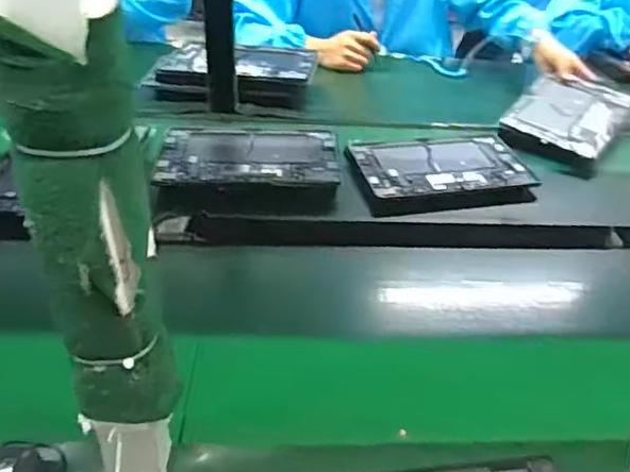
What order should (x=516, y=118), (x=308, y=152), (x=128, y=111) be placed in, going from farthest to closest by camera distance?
(x=516, y=118) → (x=308, y=152) → (x=128, y=111)

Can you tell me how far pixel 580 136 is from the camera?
3.243 ft

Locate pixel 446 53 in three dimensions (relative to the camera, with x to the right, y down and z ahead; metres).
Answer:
(0.303, -0.421, 1.427)

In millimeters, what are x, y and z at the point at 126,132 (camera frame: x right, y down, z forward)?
(-99, -55, 340)

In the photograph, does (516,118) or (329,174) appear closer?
(329,174)

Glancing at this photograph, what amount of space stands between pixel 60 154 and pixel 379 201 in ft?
1.885

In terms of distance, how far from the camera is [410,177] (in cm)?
90.6

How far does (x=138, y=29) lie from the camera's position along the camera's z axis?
142.2 centimetres

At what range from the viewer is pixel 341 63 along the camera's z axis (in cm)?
126.0

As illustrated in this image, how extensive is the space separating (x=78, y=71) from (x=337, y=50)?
1007mm

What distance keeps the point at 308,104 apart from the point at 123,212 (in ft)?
3.133

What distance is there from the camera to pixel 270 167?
2.913 ft

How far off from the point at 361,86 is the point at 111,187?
1.027m

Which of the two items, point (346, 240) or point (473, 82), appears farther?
point (473, 82)

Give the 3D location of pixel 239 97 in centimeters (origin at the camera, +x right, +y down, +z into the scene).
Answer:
(-12.5, -23.3, 106.3)

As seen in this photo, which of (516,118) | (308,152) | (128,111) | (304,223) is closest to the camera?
(128,111)

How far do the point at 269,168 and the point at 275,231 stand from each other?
10.5 centimetres

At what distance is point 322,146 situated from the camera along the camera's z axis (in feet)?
3.115

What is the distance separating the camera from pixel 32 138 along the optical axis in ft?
1.032

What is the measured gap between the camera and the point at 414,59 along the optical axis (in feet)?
4.508

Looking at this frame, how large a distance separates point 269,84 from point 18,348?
1.860ft

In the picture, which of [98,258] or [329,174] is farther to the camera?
[329,174]

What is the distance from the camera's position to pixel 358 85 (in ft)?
4.283
